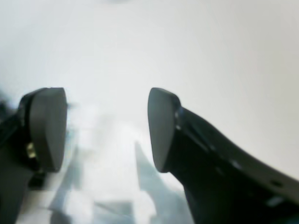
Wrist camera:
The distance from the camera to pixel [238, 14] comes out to 0.29 metres.
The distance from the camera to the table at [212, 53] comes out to 0.27 metres.
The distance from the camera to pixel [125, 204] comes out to 0.21 metres.
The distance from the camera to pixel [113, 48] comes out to 0.29 metres.
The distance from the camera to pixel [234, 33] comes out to 0.28 metres.
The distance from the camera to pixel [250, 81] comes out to 0.25 metres.
